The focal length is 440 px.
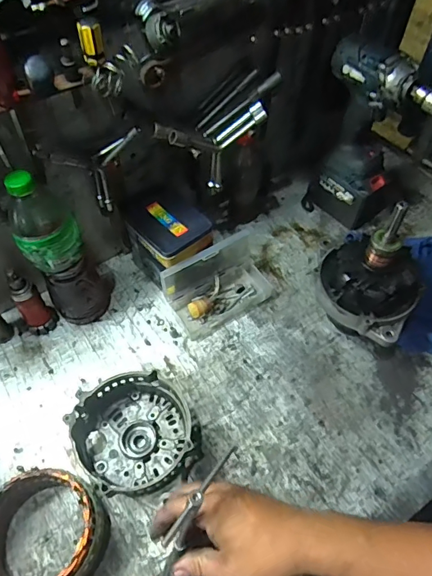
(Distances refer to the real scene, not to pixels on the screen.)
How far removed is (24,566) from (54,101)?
0.558 m

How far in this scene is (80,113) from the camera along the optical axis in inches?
21.78

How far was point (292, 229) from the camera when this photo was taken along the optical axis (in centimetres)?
81.5

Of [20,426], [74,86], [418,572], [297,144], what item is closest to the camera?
[418,572]

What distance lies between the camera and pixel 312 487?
569 mm

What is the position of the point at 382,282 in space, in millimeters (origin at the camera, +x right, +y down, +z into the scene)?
(217, -8, 575)

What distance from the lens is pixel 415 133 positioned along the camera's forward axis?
152.3 centimetres

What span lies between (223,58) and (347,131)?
23.8 centimetres

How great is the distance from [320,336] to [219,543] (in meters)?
0.372

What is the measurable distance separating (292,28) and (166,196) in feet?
1.003

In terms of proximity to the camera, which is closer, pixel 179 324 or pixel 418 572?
pixel 418 572

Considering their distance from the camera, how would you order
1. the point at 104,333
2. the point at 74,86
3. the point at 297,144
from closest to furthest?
the point at 74,86
the point at 104,333
the point at 297,144

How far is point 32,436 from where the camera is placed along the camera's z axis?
2.010ft

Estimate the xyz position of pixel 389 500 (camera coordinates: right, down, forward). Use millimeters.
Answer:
(221, 271, 561)

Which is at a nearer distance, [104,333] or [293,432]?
[293,432]

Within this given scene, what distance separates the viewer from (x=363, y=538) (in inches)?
14.69

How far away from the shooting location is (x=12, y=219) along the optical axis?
54.1 cm

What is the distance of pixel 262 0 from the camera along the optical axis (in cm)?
56.3

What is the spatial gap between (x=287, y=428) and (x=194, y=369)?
0.158 m

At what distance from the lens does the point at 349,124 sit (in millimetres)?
695

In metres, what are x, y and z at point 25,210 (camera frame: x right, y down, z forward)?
(-0.230, -0.093, 0.530)

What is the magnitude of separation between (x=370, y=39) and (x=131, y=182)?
1.471ft

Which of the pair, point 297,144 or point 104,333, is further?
point 297,144
